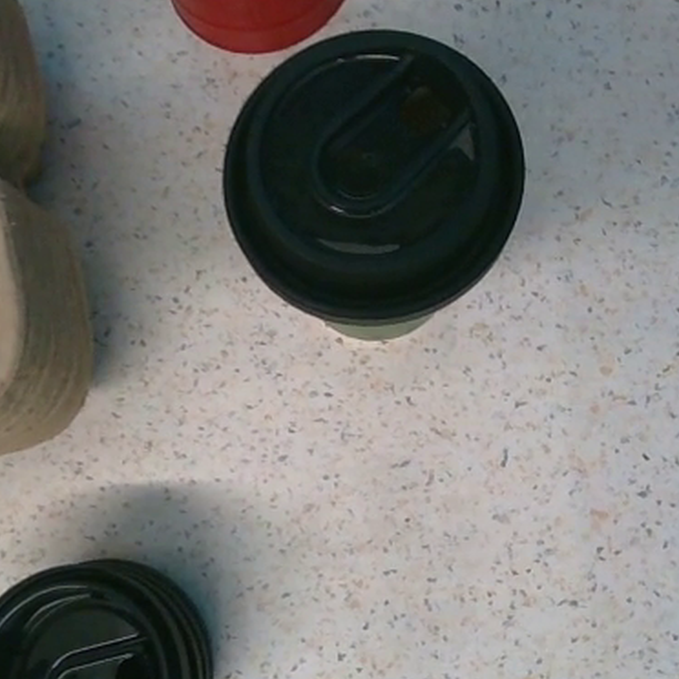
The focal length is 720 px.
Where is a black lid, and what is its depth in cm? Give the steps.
Position in the image: (375, 163)
Endpoints: (225, 177), (522, 177)
Size in pixels = 522 - 225 = 297 px
True size ≈ 8.7 cm
Depth = focal length × true size / size in pixels = 720 × 8.7 / 297 = 21.1 cm
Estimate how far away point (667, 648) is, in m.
0.290
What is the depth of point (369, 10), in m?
0.333
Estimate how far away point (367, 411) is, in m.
0.313
